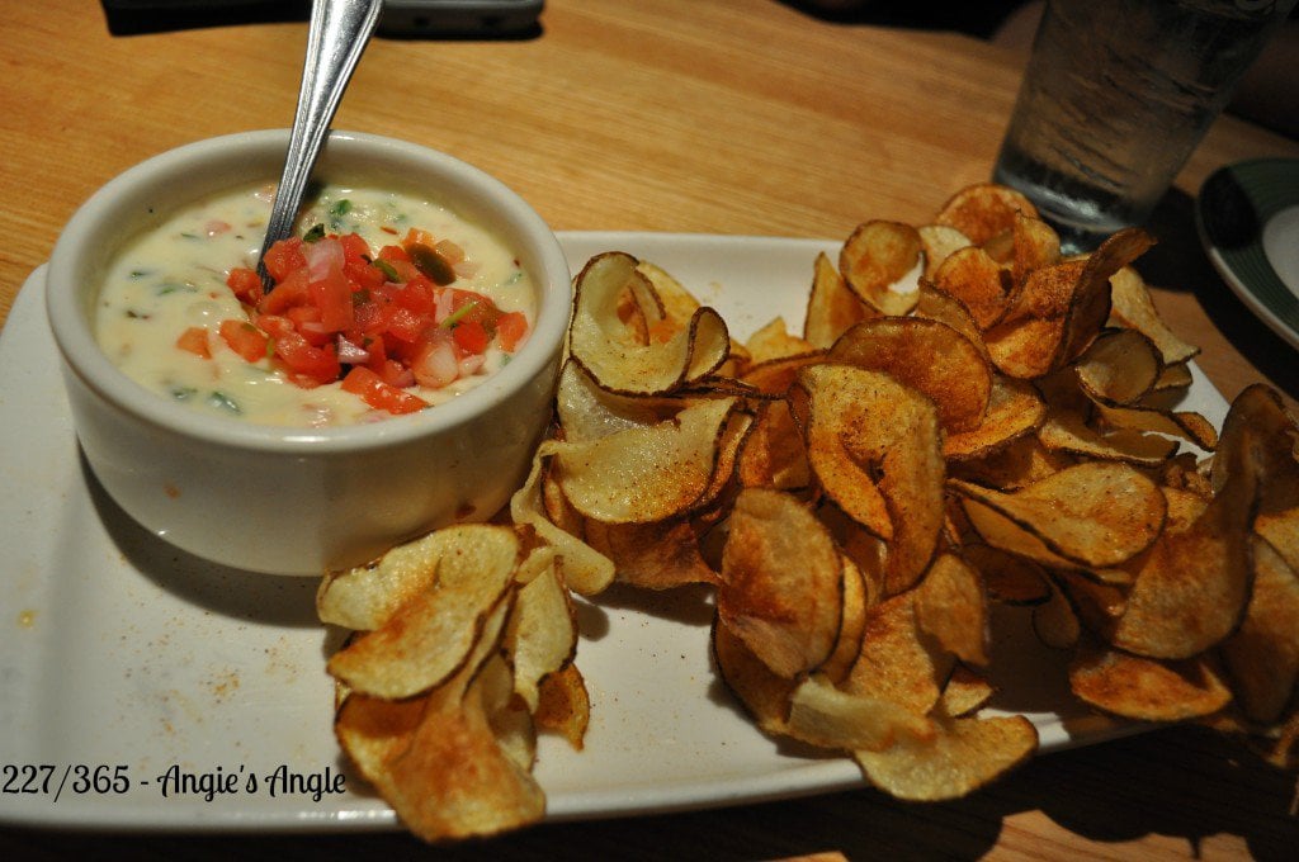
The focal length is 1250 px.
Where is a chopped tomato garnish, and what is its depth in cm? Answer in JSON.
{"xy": [365, 316], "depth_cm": 28.4}
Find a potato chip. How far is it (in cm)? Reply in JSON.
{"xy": [1195, 571], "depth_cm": 26.7}
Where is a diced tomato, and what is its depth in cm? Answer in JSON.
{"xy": [381, 392], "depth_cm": 27.5}
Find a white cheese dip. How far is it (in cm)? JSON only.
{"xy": [204, 299], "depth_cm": 28.7}
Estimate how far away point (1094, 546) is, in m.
0.267
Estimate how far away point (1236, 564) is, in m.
0.258
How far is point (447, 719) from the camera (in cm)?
23.8
